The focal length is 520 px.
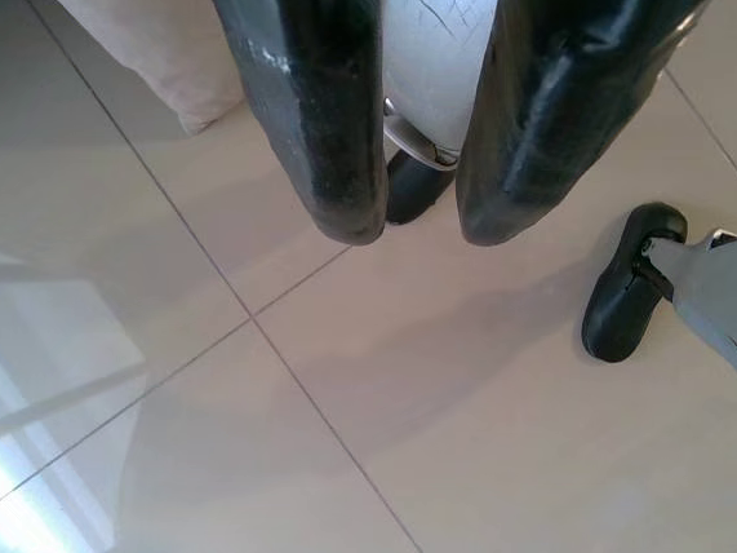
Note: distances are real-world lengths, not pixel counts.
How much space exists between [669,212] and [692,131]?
0.128 meters

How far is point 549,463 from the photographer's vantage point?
694mm

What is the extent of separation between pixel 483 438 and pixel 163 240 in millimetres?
499

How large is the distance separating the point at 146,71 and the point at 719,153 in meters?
0.717

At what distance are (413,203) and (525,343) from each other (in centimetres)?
23.6

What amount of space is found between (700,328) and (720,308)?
0.141 ft

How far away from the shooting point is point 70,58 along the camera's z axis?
72.8 centimetres

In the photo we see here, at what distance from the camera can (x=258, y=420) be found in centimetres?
69.7

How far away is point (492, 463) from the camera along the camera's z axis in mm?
694

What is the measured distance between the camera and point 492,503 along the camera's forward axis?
69.6 cm

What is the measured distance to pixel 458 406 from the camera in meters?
0.693

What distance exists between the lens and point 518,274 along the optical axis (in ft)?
2.262

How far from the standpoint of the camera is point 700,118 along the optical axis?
683 mm

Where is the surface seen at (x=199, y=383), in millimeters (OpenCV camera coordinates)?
(-225, 142, 701)

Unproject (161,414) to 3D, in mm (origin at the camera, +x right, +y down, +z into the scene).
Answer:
(-277, 184, 707)

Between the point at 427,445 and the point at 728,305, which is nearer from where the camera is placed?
the point at 728,305

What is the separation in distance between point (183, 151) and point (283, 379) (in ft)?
1.088

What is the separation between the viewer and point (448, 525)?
69.6cm

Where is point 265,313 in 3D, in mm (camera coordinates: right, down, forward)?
(-137, 48, 696)

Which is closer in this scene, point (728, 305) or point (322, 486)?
point (728, 305)
